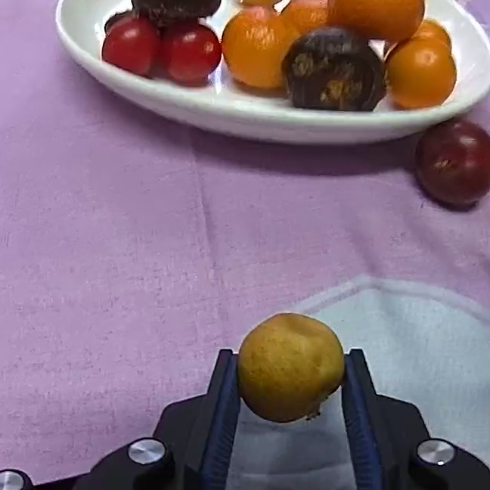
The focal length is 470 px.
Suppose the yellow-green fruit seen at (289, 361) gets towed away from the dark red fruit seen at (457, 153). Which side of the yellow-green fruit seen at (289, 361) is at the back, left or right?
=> right
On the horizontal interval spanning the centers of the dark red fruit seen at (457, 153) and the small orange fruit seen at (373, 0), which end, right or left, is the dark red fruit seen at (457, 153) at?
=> right
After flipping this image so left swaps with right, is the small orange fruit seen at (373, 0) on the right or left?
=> left
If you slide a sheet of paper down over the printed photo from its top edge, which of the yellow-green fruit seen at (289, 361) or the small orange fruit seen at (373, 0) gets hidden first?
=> the small orange fruit
